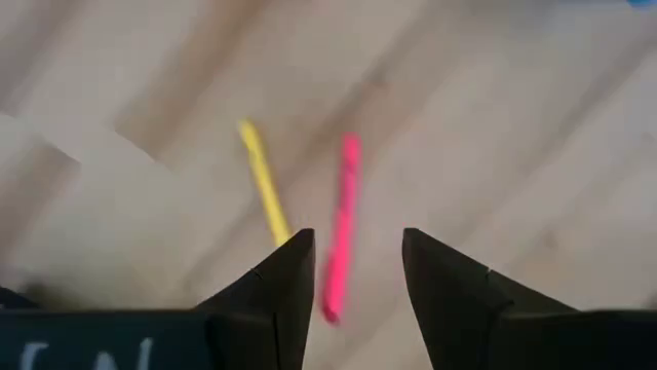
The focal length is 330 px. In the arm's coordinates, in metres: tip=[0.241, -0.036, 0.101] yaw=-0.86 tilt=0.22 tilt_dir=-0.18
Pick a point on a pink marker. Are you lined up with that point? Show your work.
Pink marker: pixel (341, 220)
Where the gripper would land: (317, 182)
Gap right in the image: about 0.016 m
Gap up in the image: about -0.026 m
Image right, in the arm's axes = (cos(yaw), sin(yaw)) = (cos(-0.86), sin(-0.86)) = (0.652, -0.758)
Image up, in the arm's axes = (-sin(yaw), cos(yaw)) = (0.758, 0.652)
Move = gap right * image right + gap up * image up = 0.016 * (0.652, -0.758) + (-0.026) * (0.758, 0.652) = (-0.009, -0.029) m
Target = tip + move = (0.241, -0.036) + (-0.009, -0.029) = (0.232, -0.065) m
Length of the move = sqrt((-0.009)^2 + (-0.029)^2) = 0.030 m
Lined up (within 0.02 m)? 0.030 >= 0.02, so no
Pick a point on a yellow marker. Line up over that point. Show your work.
Yellow marker: pixel (265, 185)
Where the gripper would land: (317, 182)
Gap right in the image: about -0.033 m
Gap up in the image: about 0.001 m
Image right, in the arm's axes = (cos(yaw), sin(yaw)) = (cos(-0.86), sin(-0.86)) = (0.652, -0.758)
Image up, in the arm's axes = (-sin(yaw), cos(yaw)) = (0.758, 0.652)
Move = gap right * image right + gap up * image up = -0.033 * (0.652, -0.758) + 0.001 * (0.758, 0.652) = (-0.021, 0.026) m
Target = tip + move = (0.241, -0.036) + (-0.021, 0.026) = (0.220, -0.010) m
Length of the move = sqrt((-0.021)^2 + 0.026^2) = 0.033 m
Lined up to begin with (within 0.02 m)? 0.033 >= 0.02, so no
